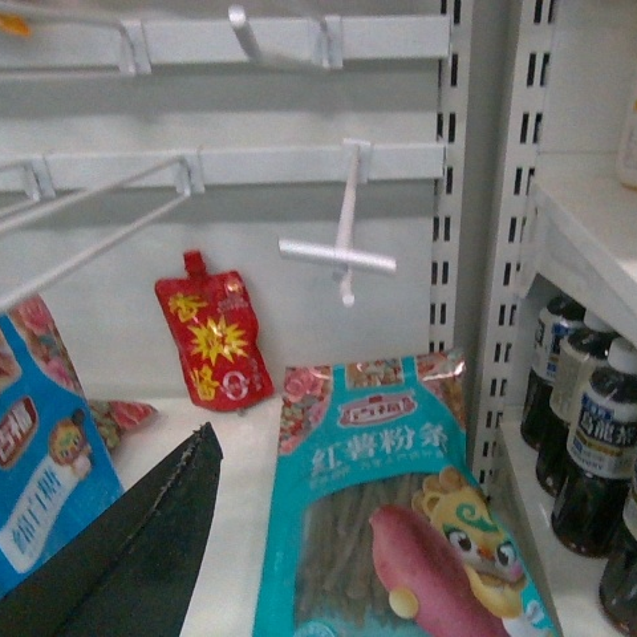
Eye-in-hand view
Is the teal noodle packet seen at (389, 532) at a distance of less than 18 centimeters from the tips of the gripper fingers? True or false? False
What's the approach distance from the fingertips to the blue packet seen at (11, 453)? Roughly 15.2 centimeters
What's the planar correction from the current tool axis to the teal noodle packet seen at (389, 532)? 0.5 centimeters to the left, then 25.1 centimeters down
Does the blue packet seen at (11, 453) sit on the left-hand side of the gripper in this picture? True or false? True
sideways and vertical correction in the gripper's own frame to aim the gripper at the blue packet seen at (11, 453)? 22.1 centimeters to the left, then 14.3 centimeters down
